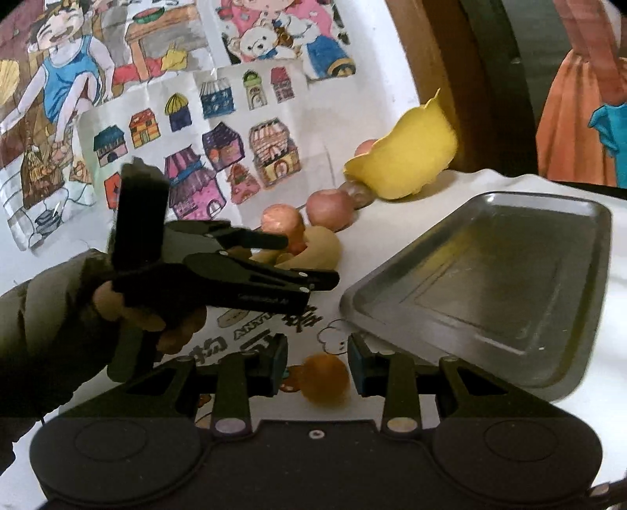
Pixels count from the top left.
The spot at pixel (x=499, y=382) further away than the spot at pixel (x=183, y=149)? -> Nope.
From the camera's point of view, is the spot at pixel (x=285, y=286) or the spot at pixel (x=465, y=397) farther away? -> The spot at pixel (x=285, y=286).
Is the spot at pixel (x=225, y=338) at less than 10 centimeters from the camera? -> Nope.
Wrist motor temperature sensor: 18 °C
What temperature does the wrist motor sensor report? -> The wrist motor sensor reports 18 °C.
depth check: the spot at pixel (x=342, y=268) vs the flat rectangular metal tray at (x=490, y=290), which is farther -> The spot at pixel (x=342, y=268).
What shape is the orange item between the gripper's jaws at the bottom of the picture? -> Round, like a ball
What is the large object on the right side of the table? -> It is a grey metal tray.
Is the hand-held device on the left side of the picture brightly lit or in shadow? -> It is mostly in shadow and looks very dark.
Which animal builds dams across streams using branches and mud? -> Beavers build dams across streams using branches and mud.
